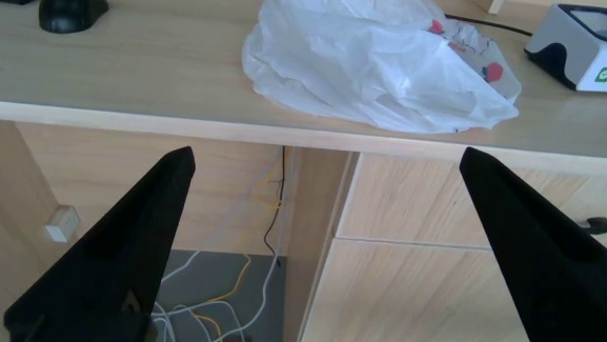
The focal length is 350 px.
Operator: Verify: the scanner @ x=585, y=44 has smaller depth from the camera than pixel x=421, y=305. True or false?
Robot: True
